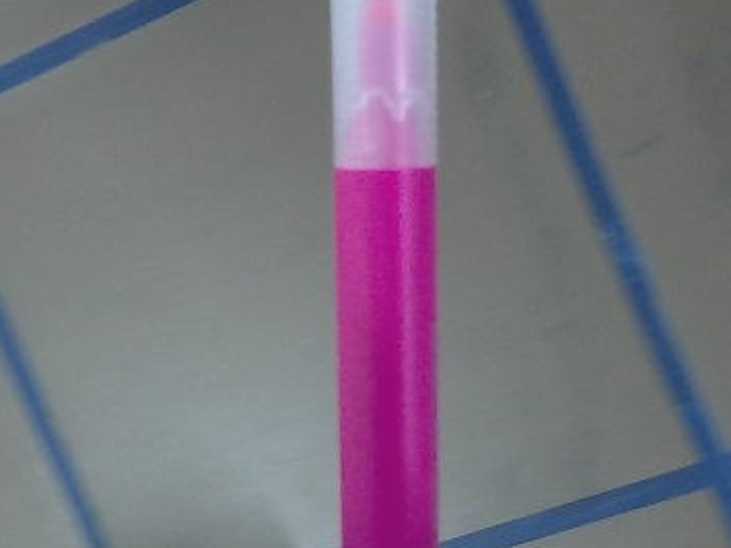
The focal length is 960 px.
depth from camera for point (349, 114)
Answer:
Depth: 14 centimeters.
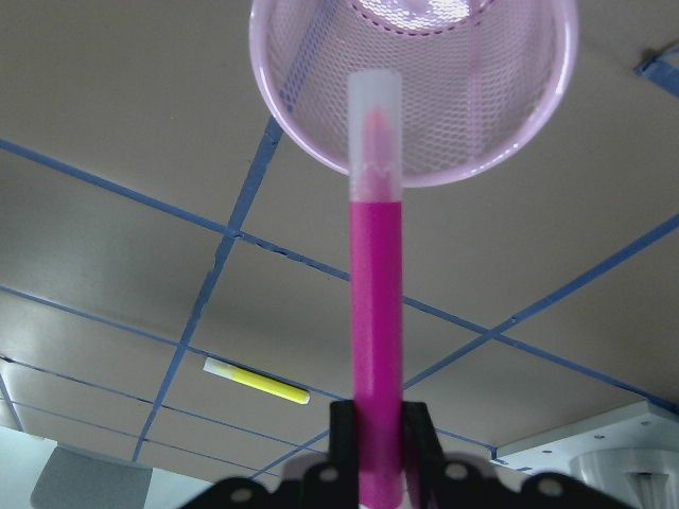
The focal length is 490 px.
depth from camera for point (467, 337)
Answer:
Depth: 44 centimeters.
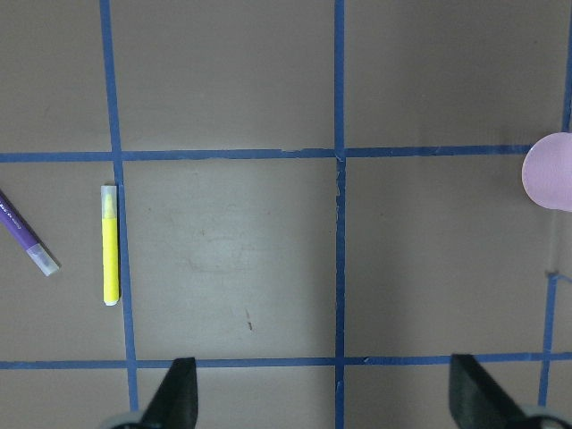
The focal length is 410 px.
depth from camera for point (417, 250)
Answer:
Depth: 46 centimeters.
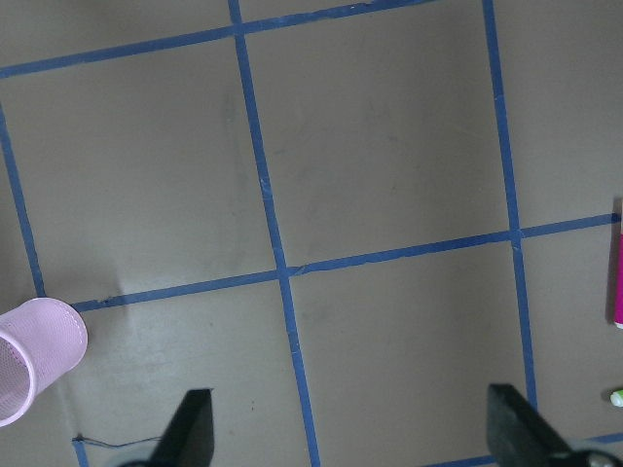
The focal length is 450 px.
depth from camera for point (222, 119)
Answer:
Depth: 44 centimeters.
